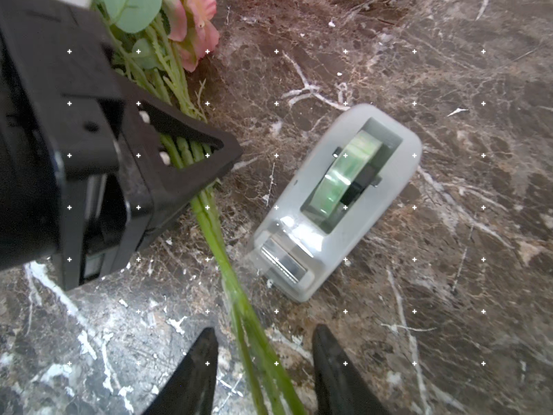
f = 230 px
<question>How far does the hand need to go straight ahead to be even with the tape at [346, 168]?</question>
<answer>I'd say 5.4 cm.</answer>
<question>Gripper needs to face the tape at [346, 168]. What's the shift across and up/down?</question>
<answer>It needs 4.2 cm to the right and 5.0 cm up.</answer>
